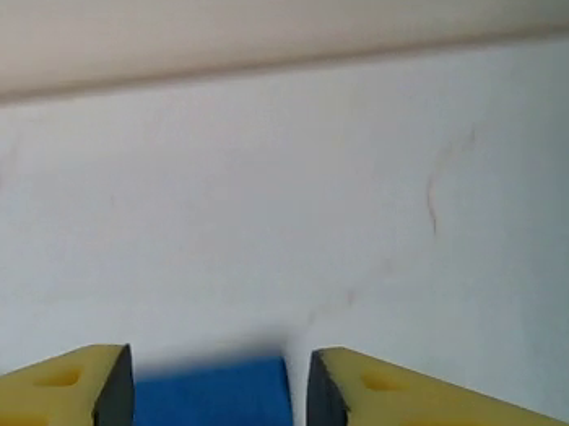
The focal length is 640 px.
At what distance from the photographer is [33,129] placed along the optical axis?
1.074 feet

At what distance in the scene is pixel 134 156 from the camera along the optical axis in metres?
0.312

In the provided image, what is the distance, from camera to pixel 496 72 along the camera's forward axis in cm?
28.9

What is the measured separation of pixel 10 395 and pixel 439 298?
221 millimetres

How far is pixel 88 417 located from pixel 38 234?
0.263m

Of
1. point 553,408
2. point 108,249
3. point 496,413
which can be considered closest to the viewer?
point 496,413

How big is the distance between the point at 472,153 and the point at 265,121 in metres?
0.093

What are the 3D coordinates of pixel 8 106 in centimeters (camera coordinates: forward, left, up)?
(33.4, 15.2, 5.8)

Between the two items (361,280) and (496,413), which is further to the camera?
(361,280)

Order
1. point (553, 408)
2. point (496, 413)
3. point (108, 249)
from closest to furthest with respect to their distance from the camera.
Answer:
point (496, 413)
point (553, 408)
point (108, 249)

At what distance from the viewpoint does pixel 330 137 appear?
11.64 inches

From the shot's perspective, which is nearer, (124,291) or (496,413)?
(496,413)

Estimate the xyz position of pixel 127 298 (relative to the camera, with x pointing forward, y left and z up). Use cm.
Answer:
(29.5, 7.3, -3.9)

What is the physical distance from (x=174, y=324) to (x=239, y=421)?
5.0 centimetres

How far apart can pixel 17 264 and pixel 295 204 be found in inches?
5.59

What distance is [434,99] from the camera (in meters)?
0.291

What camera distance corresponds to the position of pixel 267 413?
0.884 feet

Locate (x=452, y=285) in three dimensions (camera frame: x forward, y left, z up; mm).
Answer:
(272, -67, -29)

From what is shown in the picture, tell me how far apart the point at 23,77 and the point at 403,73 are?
0.189m

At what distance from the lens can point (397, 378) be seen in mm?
83

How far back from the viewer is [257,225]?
29.2 cm

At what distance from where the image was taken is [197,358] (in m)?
0.283
